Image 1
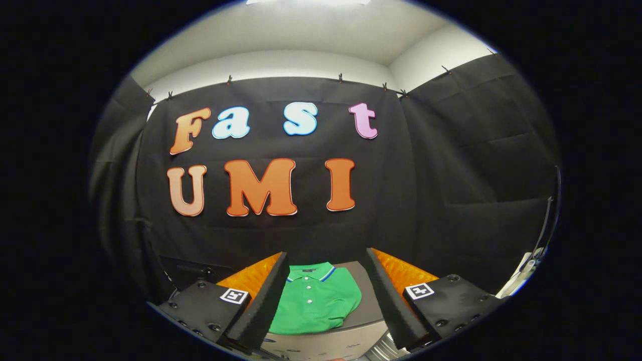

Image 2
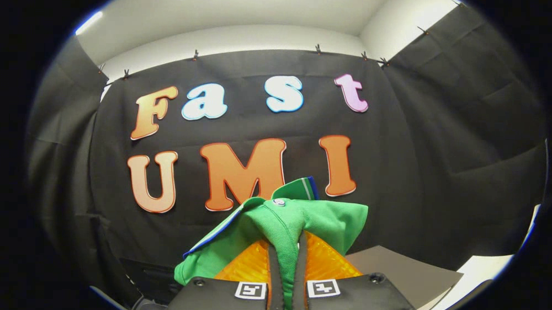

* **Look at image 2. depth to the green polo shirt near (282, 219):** 5 inches.
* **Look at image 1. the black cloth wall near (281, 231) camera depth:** 33 inches.
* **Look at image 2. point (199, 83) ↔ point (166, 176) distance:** 24 inches.
